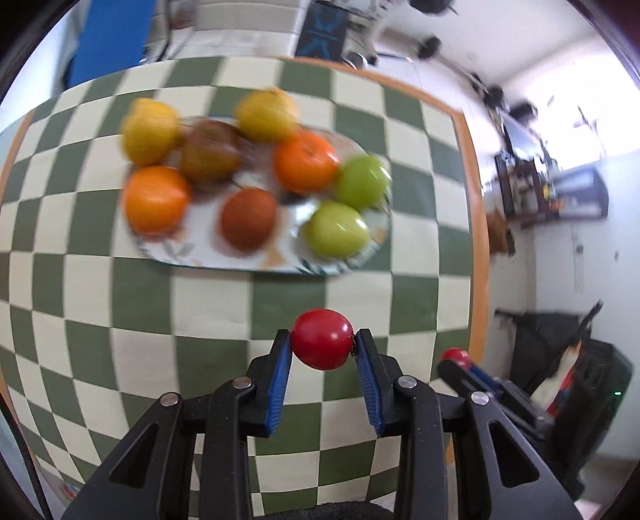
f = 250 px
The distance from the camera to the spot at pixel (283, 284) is 9.8 in.
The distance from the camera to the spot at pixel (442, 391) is 12.1 in.
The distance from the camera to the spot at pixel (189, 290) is 8.6 in.
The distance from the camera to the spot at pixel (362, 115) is 11.3 in.
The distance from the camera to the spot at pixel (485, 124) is 61.3 in.
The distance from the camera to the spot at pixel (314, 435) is 9.8 in.
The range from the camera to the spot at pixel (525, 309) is 61.0 in.
